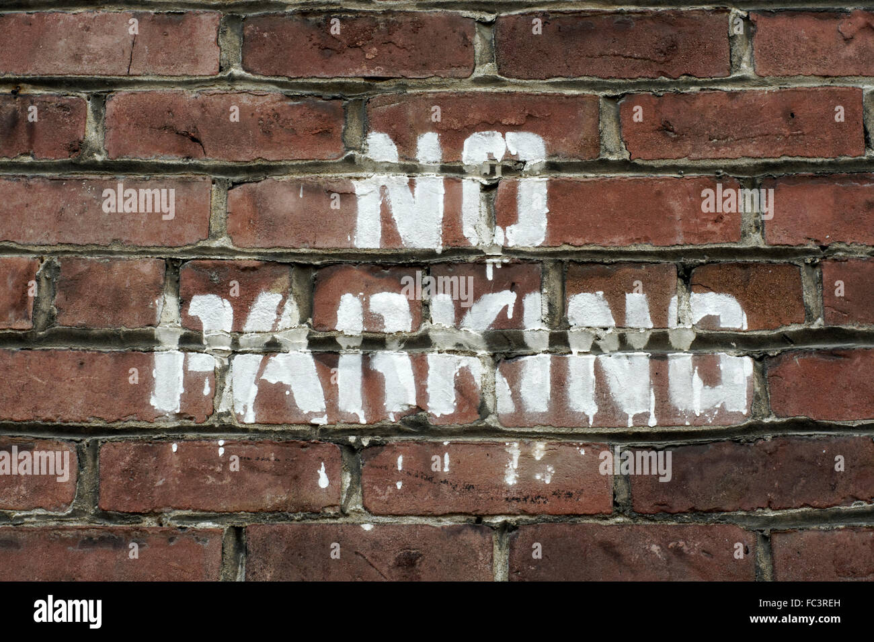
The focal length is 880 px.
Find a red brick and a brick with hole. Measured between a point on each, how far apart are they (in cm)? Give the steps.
Red brick: pixel (623, 390), depth ~ 70.8 cm
Brick with hole: pixel (485, 478), depth ~ 70.8 cm
Gap in the image plane ~ 13.1 cm
Depth gap = 70.8 - 70.8 = 0.0 cm
Total distance = sqrt(gap in the image plane**2 + depth gap**2) = sqrt(13.1**2 + 0.0**2) = 13.1 cm
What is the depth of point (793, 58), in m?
0.723
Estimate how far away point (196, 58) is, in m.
0.730
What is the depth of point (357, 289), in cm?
71.5
